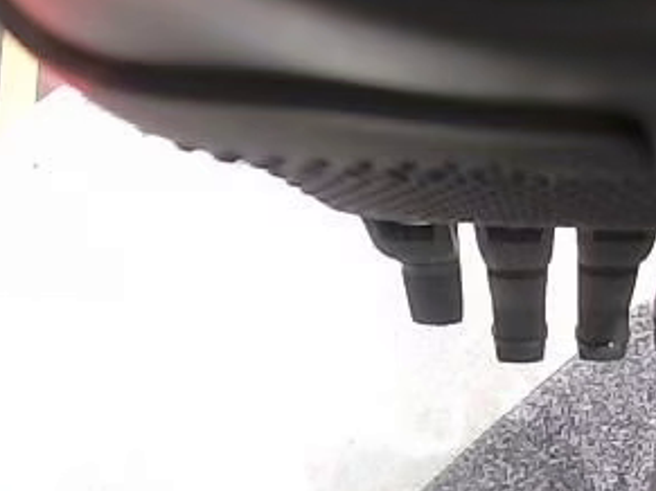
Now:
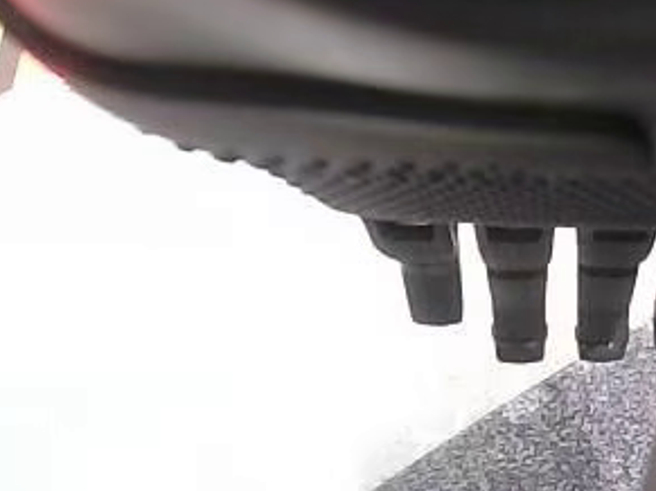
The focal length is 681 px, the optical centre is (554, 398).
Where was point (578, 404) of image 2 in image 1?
[561, 418]
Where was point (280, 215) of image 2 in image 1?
[225, 274]
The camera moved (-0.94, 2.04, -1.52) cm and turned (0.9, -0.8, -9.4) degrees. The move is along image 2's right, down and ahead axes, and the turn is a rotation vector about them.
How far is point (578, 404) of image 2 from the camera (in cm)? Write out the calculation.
Match in image 1: (561, 418)
Lens distortion: small
Corrected for the turn = (561, 418) rotated by (-0.9, 0.8, 9.4) degrees = (566, 430)
Disparity in y = 430 - 404 = 26 px
Pixels from centre = 430 - 398 = 32 px
Depth = (focal length * move down - pixels from centre * move ahead) / disparity = (681 * 2.04 - 32 * (-1.52)) / 26 = (1389.24 - (-48.64)) / 26 = 1437.88 / 26 = 55.3 cm
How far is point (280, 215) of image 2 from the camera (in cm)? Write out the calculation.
Match in image 1: (225, 274)
Lens distortion: small
Corrected for the turn = (225, 274) rotated by (-0.9, 0.8, 9.4) degrees = (261, 235)
Disparity in y = 235 - 215 = 20 px
Pixels from centre = 235 - 398 = -163 px
Depth = (focal length * move down - pixels from centre * move ahead) / disparity = (681 * 2.04 - (-163) * (-1.52)) / 20 = (1389.24 - 247.76) / 20 = 1141.48 / 20 = 57.1 cm
